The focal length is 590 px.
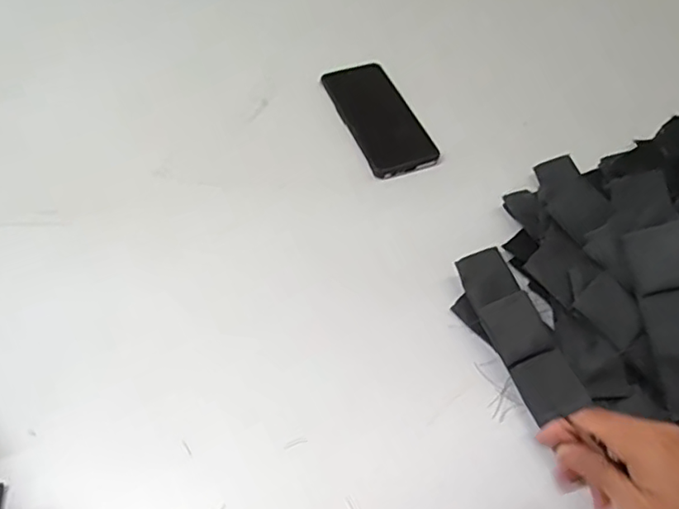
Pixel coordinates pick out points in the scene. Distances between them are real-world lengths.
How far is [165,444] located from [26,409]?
0.377ft

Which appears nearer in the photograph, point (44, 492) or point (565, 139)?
point (44, 492)

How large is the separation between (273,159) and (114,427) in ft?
1.009

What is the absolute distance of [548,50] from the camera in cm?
70.6

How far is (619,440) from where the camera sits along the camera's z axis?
1.076 ft

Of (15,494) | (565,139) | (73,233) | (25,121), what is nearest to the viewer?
(15,494)

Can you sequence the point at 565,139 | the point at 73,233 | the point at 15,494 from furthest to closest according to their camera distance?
the point at 565,139 > the point at 73,233 > the point at 15,494

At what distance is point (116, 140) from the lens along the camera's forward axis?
625mm

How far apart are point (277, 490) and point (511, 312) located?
235mm

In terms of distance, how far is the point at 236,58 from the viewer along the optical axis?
0.736m

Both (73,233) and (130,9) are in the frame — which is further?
(130,9)

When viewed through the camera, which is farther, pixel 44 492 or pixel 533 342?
pixel 533 342

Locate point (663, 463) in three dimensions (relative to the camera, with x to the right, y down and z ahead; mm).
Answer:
(172, 110, 311)

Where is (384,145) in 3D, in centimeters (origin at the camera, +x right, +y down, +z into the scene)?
(5.0, -12.1, 65.0)

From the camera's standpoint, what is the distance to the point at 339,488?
0.435m

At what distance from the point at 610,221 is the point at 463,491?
0.860ft

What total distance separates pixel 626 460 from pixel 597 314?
0.586 feet

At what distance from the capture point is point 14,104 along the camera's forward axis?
2.118ft

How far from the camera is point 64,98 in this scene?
0.658 m

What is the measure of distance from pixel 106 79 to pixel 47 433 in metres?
0.412

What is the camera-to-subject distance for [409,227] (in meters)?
0.577

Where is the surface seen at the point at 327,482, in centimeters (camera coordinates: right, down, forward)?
(-0.9, 17.0, 43.7)

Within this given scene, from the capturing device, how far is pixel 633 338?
0.470 meters
